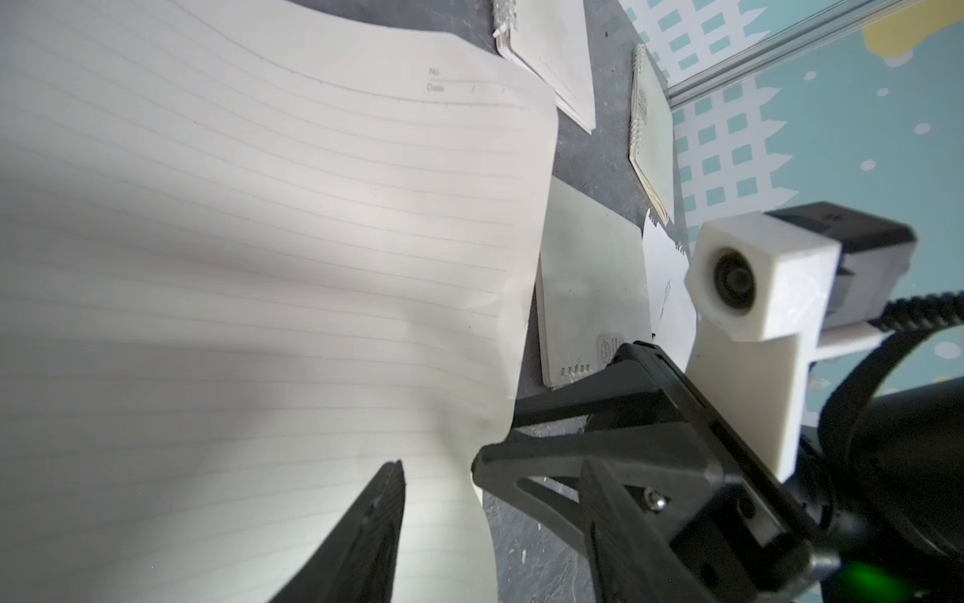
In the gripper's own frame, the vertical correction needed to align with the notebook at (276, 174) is 0.07 meters up.
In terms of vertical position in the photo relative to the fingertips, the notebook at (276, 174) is further up.
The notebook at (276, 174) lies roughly 0.12 meters from the fingertips.
